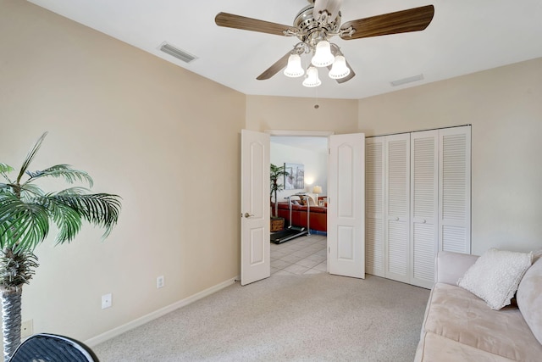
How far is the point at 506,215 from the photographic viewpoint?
98.5 inches

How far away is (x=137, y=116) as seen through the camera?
7.28 ft

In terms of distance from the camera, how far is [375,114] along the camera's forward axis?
134 inches

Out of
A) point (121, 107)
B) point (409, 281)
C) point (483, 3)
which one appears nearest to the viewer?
point (483, 3)

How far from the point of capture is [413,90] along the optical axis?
10.1 ft

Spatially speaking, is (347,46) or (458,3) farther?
(347,46)

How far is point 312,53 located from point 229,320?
2.69 m

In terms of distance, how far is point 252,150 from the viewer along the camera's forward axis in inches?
126

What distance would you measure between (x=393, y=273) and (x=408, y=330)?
1.23 m

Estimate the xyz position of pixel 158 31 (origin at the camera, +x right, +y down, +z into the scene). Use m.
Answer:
(-0.95, -1.26, 1.98)

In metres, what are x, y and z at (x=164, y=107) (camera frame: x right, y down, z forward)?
(-1.09, -0.76, 2.42)

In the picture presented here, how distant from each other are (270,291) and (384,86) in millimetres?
3008

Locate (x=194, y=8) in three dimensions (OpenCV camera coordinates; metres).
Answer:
(-0.56, -1.25, 1.71)

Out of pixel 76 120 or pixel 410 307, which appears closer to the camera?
pixel 76 120

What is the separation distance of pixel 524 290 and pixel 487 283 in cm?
22

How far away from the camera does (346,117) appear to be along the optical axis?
355cm

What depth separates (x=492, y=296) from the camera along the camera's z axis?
164cm

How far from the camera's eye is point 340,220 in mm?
3428

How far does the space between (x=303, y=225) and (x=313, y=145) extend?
288 cm

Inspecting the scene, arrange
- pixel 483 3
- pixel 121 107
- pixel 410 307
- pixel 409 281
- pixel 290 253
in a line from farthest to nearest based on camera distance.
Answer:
pixel 290 253, pixel 409 281, pixel 410 307, pixel 121 107, pixel 483 3

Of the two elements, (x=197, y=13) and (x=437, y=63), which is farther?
(x=437, y=63)

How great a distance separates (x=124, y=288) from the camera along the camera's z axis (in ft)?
6.98

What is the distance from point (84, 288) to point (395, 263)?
3.49 metres
